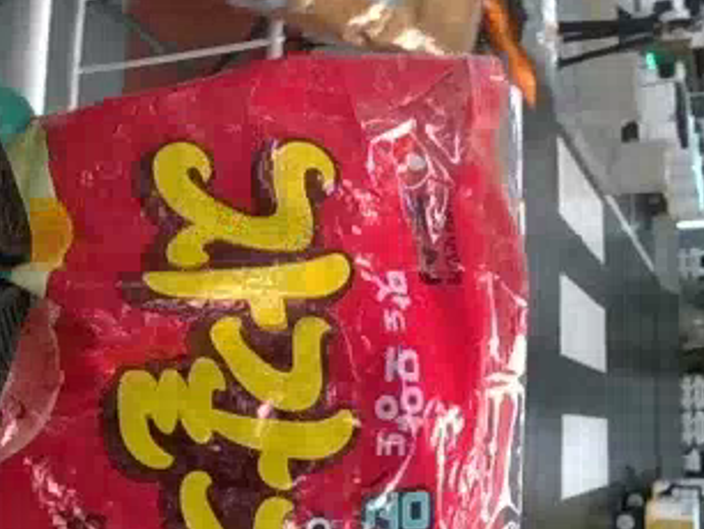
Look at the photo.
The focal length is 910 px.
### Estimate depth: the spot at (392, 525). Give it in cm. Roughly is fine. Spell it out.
seventeen centimetres

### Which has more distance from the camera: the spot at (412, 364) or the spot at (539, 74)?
the spot at (539, 74)

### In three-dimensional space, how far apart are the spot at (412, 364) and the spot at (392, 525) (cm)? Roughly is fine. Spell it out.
three centimetres

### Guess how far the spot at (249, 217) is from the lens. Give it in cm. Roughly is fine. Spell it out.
eighteen centimetres

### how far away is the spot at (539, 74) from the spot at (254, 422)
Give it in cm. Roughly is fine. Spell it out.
one hundred forty-three centimetres

